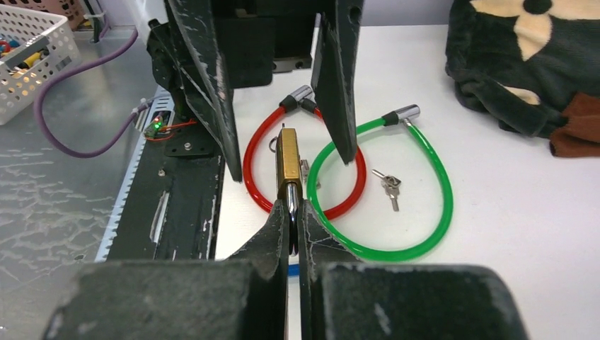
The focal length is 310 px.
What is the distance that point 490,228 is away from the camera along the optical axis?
369mm

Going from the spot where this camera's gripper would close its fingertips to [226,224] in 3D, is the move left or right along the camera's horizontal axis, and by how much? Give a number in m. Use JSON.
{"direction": "left", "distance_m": 0.086}

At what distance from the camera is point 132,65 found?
58.6 centimetres

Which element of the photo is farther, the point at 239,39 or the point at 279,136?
the point at 239,39

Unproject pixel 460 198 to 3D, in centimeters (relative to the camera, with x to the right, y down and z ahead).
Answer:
(21.1, 3.6, 39.6)

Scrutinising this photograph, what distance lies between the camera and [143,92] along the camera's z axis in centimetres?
53.1

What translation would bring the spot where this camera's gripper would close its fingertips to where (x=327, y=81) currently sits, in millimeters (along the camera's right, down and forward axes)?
(19, -72, 37)

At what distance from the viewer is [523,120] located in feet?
1.455

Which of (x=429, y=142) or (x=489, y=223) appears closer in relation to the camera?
(x=489, y=223)

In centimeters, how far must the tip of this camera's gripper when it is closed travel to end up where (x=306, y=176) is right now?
26.3

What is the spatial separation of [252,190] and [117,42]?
503 mm

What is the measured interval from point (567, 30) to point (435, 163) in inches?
10.28

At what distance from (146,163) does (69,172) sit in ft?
0.338

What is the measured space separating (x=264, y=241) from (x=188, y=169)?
0.359 metres

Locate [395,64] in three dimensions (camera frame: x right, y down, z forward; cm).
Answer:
(18.8, -20.8, 59.2)

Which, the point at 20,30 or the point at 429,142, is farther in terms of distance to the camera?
the point at 20,30

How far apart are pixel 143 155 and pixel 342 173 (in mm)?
283

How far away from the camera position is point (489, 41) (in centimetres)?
48.0

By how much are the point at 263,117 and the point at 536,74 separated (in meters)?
0.418

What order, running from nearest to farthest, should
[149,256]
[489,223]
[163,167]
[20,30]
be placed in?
[149,256] → [489,223] → [163,167] → [20,30]

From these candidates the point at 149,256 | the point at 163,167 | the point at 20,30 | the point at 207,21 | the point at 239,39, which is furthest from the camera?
the point at 20,30

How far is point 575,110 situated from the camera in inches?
17.78

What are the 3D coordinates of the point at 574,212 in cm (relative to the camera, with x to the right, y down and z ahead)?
(35.0, 5.3, 38.4)

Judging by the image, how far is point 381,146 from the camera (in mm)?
454

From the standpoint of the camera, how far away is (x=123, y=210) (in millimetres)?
379

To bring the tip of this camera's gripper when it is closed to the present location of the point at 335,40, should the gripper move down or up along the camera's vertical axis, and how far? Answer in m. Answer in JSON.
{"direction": "up", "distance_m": 0.089}

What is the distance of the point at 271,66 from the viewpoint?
20.6 cm
